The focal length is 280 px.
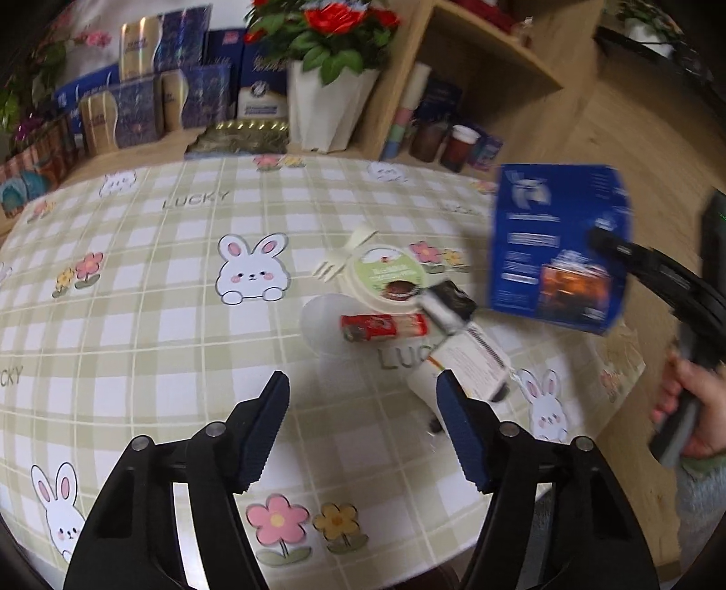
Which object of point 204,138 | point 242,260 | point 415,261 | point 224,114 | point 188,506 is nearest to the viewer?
point 188,506

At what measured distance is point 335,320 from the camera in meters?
0.245

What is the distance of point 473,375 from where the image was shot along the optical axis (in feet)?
0.753

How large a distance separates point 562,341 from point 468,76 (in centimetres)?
85.9

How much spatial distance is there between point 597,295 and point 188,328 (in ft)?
1.137

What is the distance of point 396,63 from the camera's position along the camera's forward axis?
1.176 feet

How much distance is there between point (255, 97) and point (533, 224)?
684 mm

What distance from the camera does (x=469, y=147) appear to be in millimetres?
571

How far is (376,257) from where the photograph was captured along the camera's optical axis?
0.915 feet

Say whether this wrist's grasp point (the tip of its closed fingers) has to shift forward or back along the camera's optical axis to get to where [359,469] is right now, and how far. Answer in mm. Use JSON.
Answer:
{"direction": "forward", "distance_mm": 43}

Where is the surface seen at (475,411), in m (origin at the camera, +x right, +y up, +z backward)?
(0.037, -0.035, -0.080)

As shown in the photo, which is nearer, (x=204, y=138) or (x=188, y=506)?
(x=188, y=506)

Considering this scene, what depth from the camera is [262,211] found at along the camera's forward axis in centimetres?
31.0

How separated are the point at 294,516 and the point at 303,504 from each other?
12mm

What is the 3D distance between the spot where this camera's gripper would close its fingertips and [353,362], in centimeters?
9.5

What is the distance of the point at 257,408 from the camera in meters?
0.079

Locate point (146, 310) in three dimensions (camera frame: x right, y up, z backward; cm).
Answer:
(-19.3, -0.8, -19.7)

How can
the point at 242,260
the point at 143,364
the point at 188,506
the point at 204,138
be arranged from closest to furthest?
the point at 188,506, the point at 143,364, the point at 242,260, the point at 204,138

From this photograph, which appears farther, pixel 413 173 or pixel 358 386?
pixel 413 173

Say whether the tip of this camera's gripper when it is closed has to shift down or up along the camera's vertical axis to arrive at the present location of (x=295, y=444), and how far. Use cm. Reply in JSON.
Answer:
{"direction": "down", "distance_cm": 6.5}

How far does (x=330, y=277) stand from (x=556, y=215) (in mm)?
227

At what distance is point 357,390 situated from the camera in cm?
21.1

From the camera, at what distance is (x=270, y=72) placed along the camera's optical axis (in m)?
0.479

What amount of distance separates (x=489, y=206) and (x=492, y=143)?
0.306m

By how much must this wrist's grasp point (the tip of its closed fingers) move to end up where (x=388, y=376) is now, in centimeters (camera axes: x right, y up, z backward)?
(2.3, -2.7, -9.5)

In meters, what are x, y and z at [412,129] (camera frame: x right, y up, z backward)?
(0.137, 0.458, -0.634)

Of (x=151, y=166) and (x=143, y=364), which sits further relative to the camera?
(x=151, y=166)
